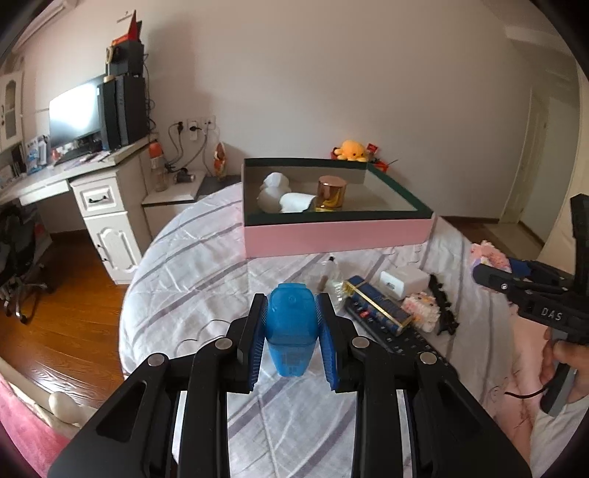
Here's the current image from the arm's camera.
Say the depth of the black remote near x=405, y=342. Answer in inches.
6.8 inches.

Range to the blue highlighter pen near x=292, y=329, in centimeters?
9.6 centimeters.

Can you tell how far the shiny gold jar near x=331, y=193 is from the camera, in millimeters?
351 millimeters.

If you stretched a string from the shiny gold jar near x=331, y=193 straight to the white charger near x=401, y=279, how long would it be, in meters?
0.183 meters.

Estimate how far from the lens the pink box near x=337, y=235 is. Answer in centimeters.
28.0 centimeters.

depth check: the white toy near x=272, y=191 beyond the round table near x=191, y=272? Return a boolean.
True

